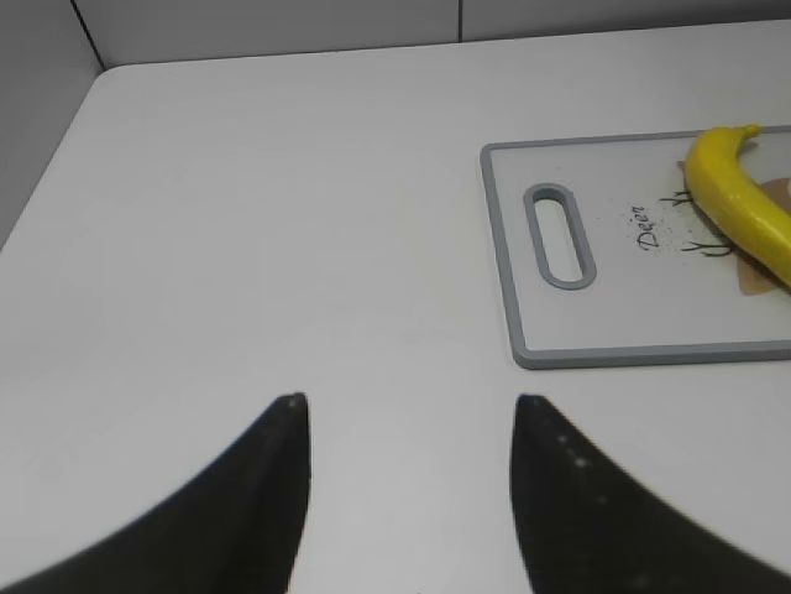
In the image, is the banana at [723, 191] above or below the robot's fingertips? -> The banana at [723, 191] appears above the robot's fingertips in the image.
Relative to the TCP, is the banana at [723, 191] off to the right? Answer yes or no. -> yes
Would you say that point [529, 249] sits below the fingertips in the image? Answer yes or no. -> No.
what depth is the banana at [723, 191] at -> It's 433 millimeters away.
